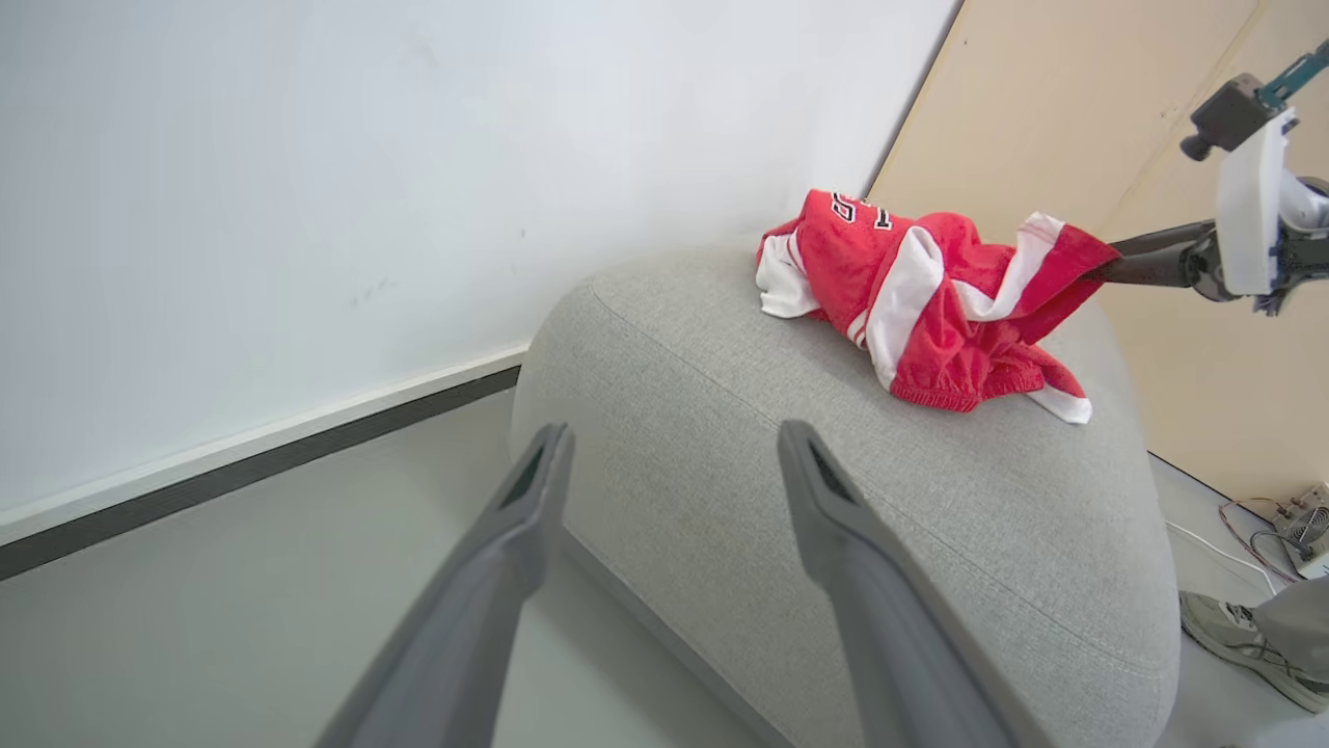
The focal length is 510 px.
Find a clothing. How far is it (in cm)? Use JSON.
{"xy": [943, 299], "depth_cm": 34.7}
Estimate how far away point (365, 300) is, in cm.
53.7
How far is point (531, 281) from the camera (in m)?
0.709
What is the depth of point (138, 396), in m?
0.417
